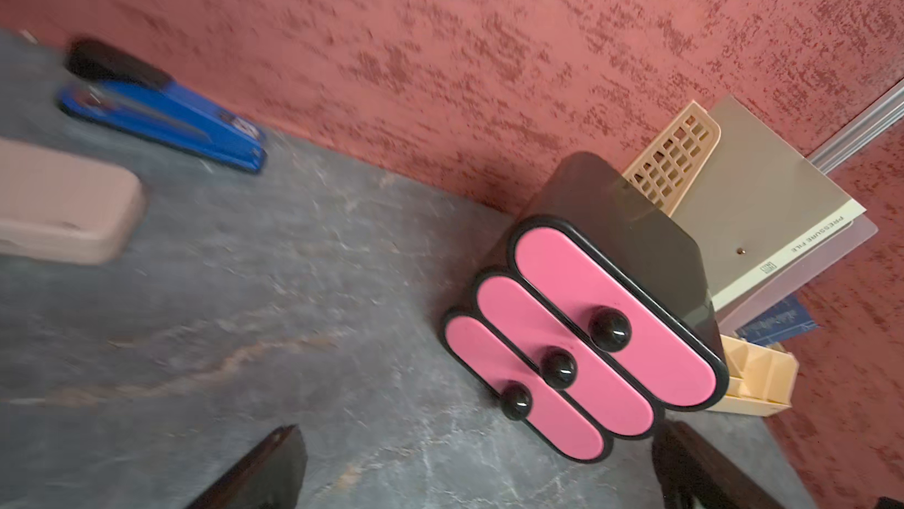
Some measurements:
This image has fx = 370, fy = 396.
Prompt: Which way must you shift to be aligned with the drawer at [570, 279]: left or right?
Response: right

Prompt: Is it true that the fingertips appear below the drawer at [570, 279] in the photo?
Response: yes

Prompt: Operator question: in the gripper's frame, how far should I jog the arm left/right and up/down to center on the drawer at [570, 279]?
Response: right: 6.8cm, then down: 6.8cm

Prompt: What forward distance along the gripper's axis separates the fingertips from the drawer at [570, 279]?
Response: 17.1cm

